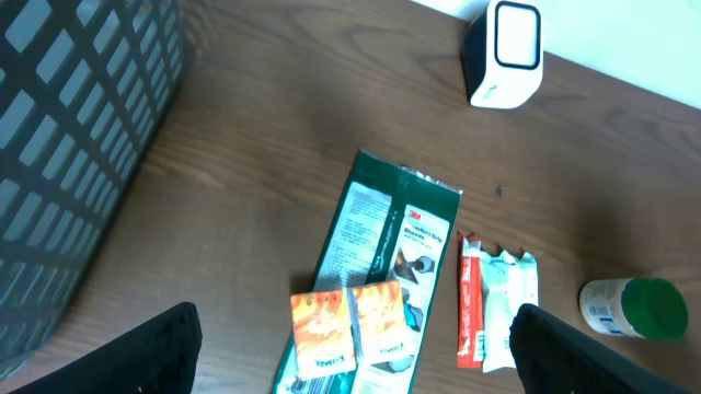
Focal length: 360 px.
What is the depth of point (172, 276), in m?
0.35
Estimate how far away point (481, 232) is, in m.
0.45
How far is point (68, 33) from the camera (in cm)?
17.9
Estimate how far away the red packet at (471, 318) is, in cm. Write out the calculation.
True size ≈ 14.6 cm
Endpoints: (470, 367), (474, 237)
Apparent size = √((474 − 470)² + (367 − 237)²) = 130 px
Distance = focal length × true size ÷ apparent size = 360 × 14.6 ÷ 130 = 40.4 cm
